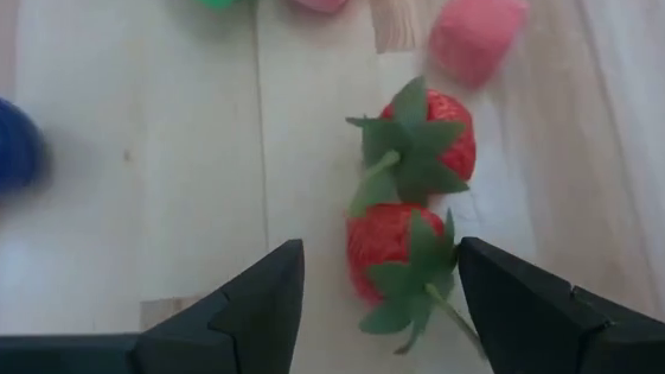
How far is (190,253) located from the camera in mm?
131

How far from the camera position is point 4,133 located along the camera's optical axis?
0.406ft

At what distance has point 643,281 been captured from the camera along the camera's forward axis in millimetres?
118

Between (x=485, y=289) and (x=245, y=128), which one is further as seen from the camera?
(x=245, y=128)

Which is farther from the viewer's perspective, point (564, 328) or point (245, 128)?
point (245, 128)

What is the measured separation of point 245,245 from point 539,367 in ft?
0.301

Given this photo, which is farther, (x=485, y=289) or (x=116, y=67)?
(x=116, y=67)

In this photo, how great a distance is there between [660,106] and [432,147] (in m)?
0.092

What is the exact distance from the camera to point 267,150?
13.7 centimetres

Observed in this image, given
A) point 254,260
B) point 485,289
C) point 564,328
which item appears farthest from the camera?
point 254,260

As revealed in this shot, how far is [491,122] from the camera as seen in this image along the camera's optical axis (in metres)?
0.132

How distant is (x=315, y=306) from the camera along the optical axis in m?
0.124

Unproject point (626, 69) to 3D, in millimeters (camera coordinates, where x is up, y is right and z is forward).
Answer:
(42, 105, 133)

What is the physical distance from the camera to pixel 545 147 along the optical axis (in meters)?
0.129

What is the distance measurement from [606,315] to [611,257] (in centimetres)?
7.5

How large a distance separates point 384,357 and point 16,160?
5.22 inches

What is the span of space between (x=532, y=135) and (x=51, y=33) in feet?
0.607

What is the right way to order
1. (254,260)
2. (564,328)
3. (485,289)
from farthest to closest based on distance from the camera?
(254,260) > (485,289) > (564,328)

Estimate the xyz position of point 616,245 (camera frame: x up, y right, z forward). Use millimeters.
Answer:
(-19, 92, 121)

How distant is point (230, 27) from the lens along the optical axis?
0.148 metres

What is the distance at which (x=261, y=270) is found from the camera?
85 mm

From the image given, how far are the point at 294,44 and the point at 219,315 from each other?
109 millimetres

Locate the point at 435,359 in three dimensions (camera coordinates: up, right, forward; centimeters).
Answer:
(-5.3, 3.2, 11.8)
